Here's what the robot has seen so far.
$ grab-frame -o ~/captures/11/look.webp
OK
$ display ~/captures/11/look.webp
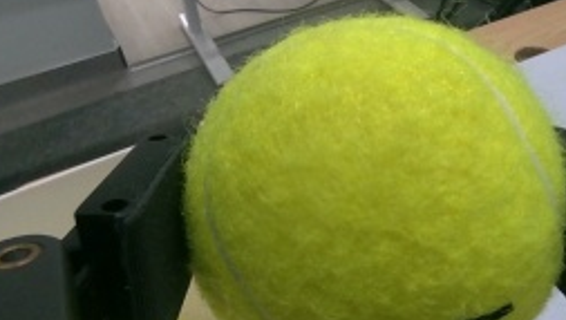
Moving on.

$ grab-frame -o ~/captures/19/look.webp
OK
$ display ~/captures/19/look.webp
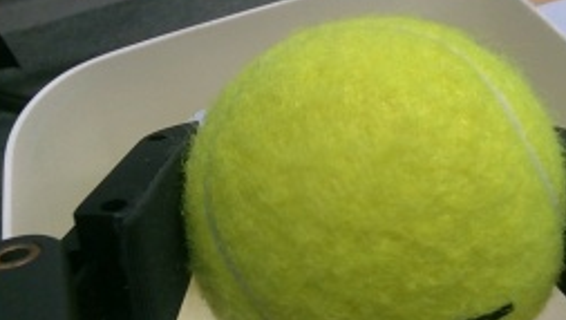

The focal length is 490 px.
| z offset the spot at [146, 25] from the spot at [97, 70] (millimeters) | 1323 |
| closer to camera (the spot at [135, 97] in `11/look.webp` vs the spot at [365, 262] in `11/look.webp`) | spot at [365, 262] in `11/look.webp` |
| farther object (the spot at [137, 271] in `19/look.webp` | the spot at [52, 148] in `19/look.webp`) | spot at [52, 148] in `19/look.webp` |
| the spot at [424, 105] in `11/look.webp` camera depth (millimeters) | 70 |
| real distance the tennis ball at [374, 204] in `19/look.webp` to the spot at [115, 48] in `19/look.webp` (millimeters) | 1501 |
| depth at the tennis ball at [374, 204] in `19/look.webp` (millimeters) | 68 |
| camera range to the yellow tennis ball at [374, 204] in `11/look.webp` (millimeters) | 68 |
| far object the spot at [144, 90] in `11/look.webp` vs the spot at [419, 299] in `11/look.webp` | spot at [144, 90] in `11/look.webp` |
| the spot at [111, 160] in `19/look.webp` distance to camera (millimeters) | 196 |
